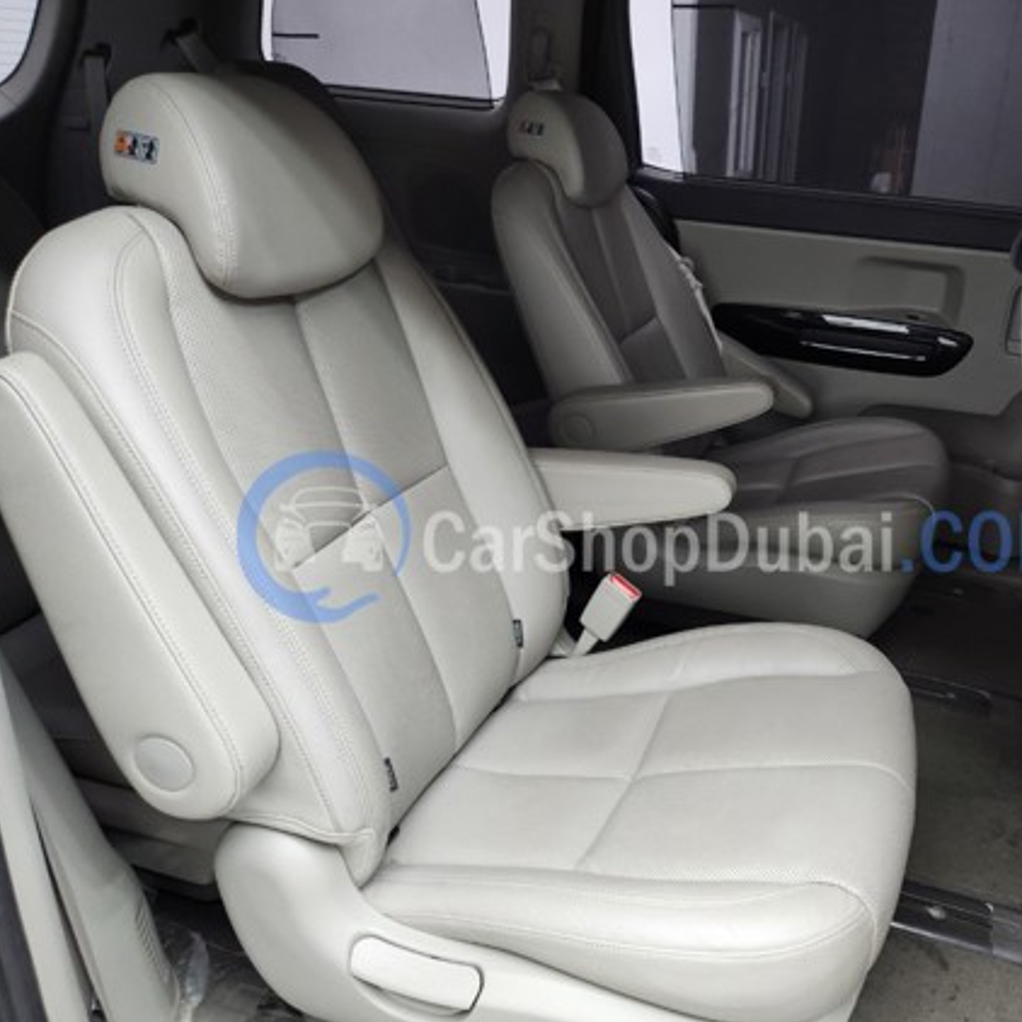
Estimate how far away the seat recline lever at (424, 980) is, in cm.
92.9
